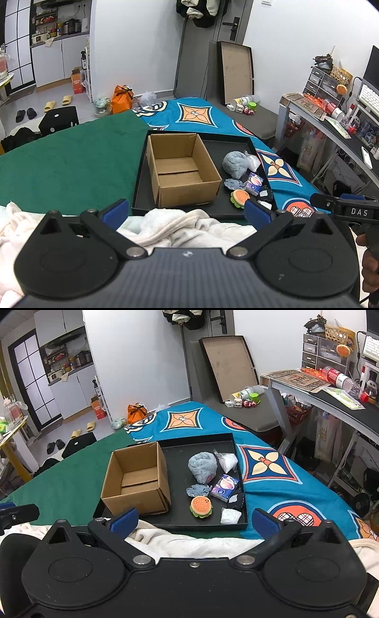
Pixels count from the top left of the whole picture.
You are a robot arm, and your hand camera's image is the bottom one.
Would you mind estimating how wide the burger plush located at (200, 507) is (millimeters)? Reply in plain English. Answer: For the burger plush located at (200, 507), the width is 50 millimeters.
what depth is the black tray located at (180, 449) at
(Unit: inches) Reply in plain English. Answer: The distance between the lens and the black tray located at (180, 449) is 23.0 inches.
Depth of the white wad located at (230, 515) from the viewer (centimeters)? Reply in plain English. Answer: The estimated depth of the white wad located at (230, 515) from the camera is 36.2 centimeters.
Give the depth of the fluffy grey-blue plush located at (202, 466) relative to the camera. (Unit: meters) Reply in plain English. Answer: Along the camera's viewing axis, the fluffy grey-blue plush located at (202, 466) is 0.437 meters out.
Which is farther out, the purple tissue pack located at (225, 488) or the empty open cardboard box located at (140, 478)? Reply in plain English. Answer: Of the purple tissue pack located at (225, 488) and the empty open cardboard box located at (140, 478), the one farther from the camera is the empty open cardboard box.
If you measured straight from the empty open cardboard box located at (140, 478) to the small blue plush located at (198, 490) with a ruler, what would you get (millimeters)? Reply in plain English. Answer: Between the empty open cardboard box located at (140, 478) and the small blue plush located at (198, 490), the distance is 185 millimeters.
